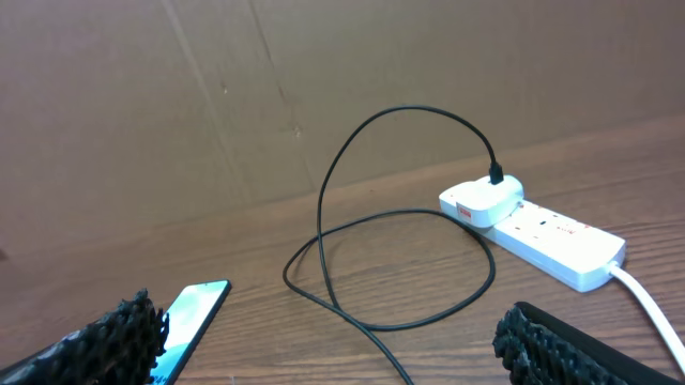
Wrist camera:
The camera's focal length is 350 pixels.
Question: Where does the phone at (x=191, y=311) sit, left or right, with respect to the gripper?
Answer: Left, as far as I can tell.

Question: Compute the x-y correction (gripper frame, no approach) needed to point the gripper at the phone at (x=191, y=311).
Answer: It's 186mm left and 242mm down.

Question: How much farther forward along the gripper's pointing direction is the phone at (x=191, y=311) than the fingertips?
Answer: About 254mm, forward only.

